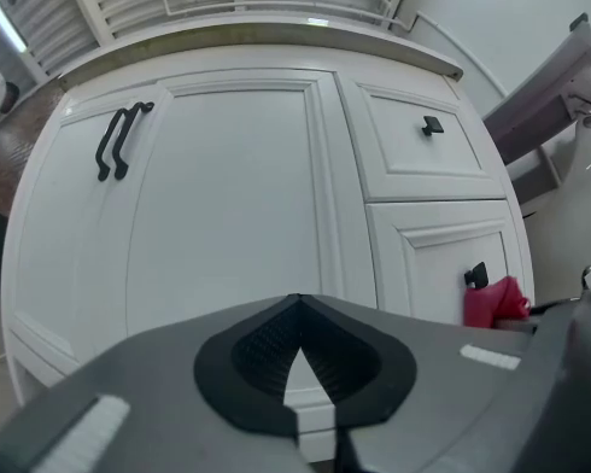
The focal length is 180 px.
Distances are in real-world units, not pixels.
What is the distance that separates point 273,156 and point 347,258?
129 millimetres

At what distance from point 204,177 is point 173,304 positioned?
12.6cm

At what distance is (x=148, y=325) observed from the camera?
0.468ft

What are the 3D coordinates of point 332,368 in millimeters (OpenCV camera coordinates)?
(19, 70, 86)

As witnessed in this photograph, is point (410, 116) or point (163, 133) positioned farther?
point (410, 116)

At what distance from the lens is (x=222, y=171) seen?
17.2 centimetres

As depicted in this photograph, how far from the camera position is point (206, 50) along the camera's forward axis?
0.675ft

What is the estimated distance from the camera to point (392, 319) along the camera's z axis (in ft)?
0.249

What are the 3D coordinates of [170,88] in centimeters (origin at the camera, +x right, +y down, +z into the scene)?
(-18.9, -21.1, 18.5)

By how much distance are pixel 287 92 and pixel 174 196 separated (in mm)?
194

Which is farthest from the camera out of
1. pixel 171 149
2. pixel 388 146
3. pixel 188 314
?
pixel 388 146

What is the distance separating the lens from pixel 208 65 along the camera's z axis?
198 mm

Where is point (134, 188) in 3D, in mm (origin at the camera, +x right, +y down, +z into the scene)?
(-176, -46, 157)

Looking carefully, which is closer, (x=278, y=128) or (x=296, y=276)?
(x=296, y=276)

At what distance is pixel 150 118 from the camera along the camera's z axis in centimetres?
17.3

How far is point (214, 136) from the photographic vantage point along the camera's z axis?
178 mm

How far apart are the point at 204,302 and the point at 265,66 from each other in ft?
1.048

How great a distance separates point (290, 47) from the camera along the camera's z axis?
21.8 cm

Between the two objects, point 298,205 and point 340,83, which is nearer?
point 298,205

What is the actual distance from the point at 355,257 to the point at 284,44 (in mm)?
372

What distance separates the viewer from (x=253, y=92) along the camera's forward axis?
7.67 inches

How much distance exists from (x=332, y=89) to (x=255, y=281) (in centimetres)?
26.2

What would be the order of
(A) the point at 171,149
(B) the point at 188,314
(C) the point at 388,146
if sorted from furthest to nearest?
(C) the point at 388,146 → (A) the point at 171,149 → (B) the point at 188,314
